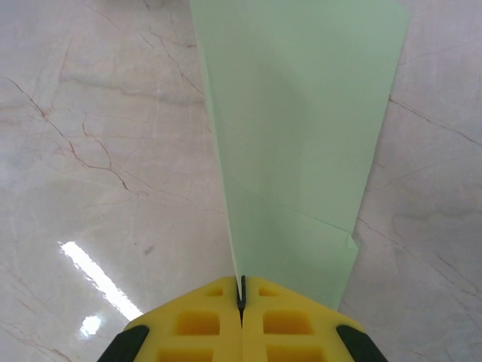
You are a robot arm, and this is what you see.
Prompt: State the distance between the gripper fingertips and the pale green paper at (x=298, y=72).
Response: Distance is 0.091 metres.

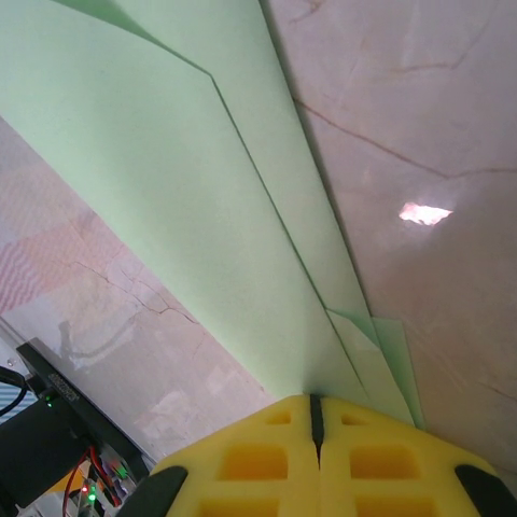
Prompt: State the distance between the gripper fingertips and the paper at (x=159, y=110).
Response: Distance is 0.070 metres.

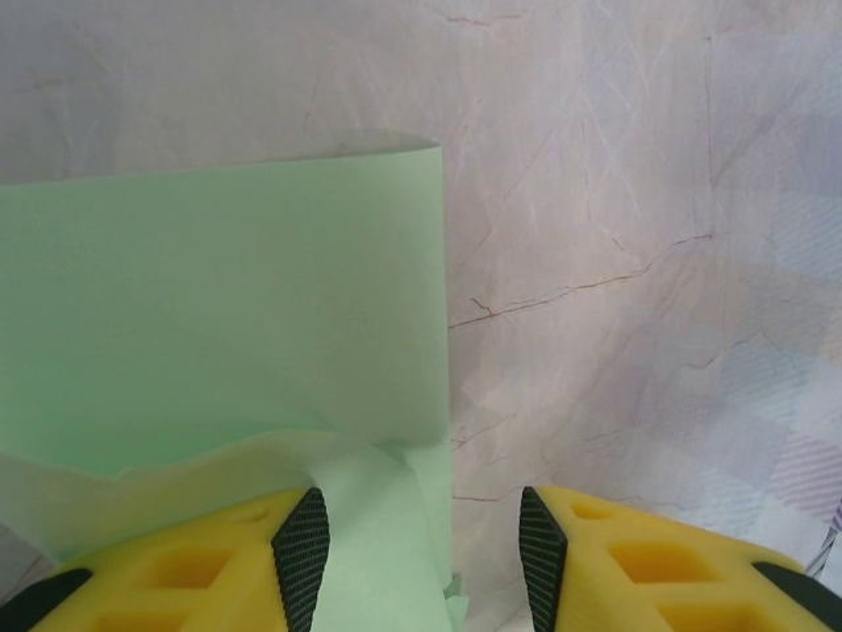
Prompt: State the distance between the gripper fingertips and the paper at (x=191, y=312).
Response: Distance is 0.053 metres.

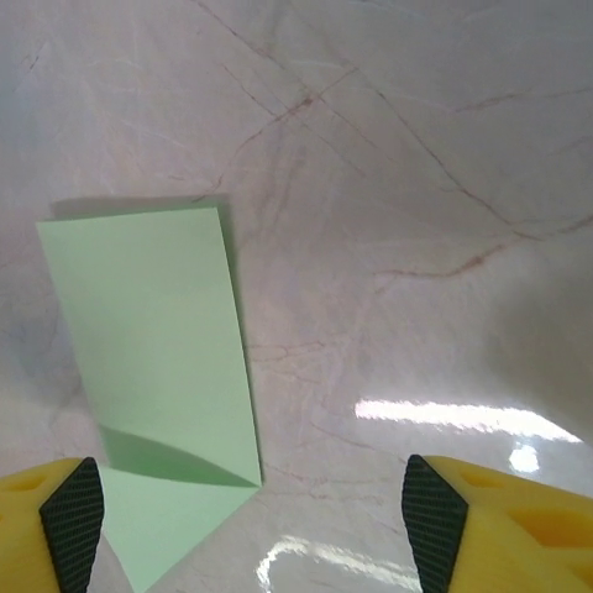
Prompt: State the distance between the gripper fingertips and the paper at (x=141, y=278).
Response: Distance is 0.104 metres.

